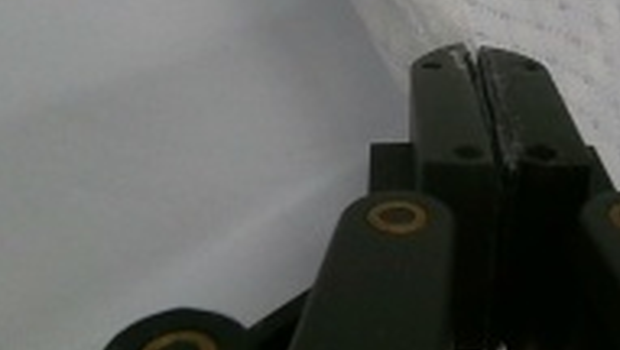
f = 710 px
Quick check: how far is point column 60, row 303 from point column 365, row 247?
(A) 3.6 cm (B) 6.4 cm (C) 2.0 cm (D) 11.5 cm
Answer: (B)
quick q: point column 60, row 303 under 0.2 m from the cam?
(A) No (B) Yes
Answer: (B)
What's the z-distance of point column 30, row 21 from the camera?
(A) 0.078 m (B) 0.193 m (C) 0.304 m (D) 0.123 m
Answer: (D)
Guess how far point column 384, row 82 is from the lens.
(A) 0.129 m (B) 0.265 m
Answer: (A)
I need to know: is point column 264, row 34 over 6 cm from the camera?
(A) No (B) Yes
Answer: (B)
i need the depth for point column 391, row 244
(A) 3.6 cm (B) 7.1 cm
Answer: (B)
